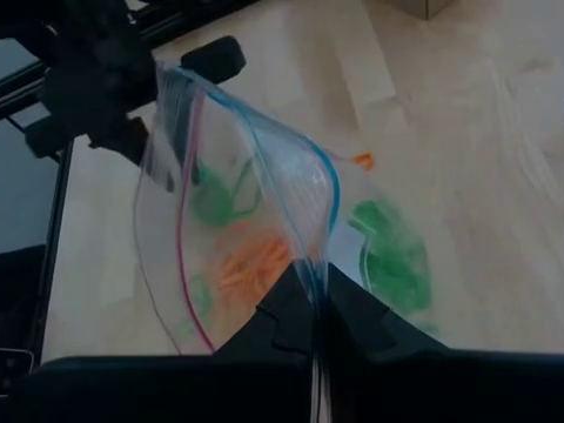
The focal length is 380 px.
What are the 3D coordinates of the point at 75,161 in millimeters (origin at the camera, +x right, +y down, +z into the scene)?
(-280, -68, 506)

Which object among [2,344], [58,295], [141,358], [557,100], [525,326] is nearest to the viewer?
[141,358]

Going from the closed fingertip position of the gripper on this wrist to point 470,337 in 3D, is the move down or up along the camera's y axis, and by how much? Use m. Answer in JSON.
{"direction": "down", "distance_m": 0.070}

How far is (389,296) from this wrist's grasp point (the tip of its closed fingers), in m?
0.204

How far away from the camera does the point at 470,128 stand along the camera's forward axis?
1.085 feet

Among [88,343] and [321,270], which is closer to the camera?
[321,270]

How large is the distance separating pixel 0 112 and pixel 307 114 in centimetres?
55.4

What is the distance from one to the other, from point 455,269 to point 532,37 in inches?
8.99

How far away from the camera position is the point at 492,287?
0.277 metres

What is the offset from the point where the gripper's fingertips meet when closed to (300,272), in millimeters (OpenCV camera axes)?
(-3, -4, -16)

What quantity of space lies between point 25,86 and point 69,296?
1.329 ft

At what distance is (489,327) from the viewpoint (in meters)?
0.267

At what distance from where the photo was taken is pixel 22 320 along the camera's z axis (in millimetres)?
401

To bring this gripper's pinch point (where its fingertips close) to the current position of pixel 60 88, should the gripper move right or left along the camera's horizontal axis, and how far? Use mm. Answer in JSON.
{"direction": "left", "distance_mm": 149}

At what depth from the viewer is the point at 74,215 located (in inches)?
18.25

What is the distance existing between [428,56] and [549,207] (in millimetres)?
182

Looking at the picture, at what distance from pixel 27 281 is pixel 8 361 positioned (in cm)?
10.8

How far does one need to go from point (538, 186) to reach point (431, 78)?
0.139 meters

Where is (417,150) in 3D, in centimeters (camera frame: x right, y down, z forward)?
(12.0, -5.3, 34.0)

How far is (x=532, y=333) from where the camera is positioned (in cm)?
25.7

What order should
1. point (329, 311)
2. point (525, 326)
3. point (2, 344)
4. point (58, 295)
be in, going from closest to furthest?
point (329, 311) → point (525, 326) → point (2, 344) → point (58, 295)

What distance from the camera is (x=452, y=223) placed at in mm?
304

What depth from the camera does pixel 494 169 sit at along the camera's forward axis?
31.0 cm

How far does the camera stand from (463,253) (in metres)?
0.293

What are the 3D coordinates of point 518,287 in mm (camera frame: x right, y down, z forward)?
(167, 54, 271)

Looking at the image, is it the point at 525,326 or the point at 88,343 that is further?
the point at 88,343

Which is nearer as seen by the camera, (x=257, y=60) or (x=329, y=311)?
(x=329, y=311)
